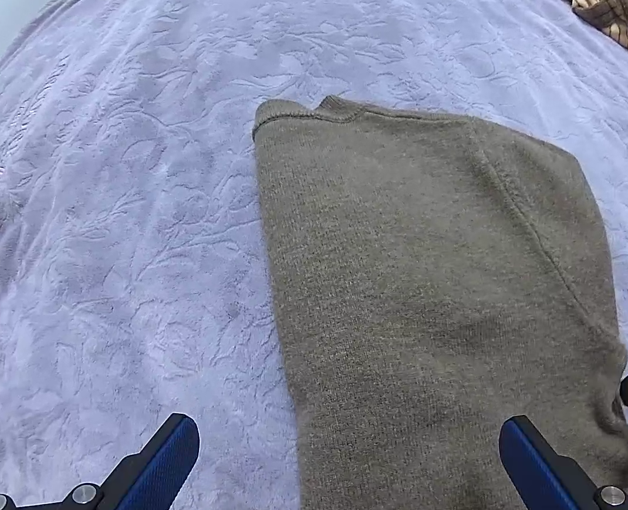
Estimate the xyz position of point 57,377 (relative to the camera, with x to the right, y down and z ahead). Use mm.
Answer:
(-186, 77, 199)

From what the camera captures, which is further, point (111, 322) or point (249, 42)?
point (249, 42)

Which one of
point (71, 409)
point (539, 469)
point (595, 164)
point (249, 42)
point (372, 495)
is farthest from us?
point (249, 42)

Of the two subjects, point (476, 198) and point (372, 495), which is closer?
point (372, 495)

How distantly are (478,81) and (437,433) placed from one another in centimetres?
33.0

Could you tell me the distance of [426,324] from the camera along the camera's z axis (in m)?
0.15

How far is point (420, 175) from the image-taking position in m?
0.21

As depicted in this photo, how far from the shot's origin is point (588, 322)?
6.44 inches

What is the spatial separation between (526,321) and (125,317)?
247mm

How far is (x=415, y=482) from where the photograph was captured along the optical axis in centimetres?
12.1

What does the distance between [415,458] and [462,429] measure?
0.03 m

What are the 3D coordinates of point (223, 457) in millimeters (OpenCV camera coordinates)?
(-53, 109, 171)

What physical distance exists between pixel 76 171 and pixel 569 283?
394mm

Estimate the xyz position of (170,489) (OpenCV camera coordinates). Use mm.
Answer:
(-42, 63, 80)

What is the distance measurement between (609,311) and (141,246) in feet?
1.05

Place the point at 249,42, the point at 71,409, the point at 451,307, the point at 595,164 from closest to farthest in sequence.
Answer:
the point at 451,307 → the point at 71,409 → the point at 595,164 → the point at 249,42

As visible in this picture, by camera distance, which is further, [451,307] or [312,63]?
[312,63]

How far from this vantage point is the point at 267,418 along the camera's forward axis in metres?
0.18

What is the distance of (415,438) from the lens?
0.425ft

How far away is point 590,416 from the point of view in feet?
0.46

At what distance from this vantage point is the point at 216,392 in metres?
0.19

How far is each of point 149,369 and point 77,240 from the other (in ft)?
0.42

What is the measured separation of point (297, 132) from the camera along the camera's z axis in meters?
0.23
